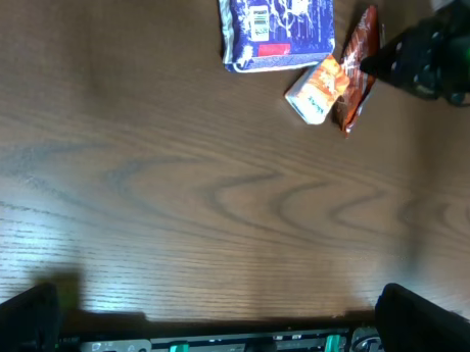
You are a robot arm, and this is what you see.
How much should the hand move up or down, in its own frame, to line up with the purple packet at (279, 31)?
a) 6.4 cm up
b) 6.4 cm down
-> a
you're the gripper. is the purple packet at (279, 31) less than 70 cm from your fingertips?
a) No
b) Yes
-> b
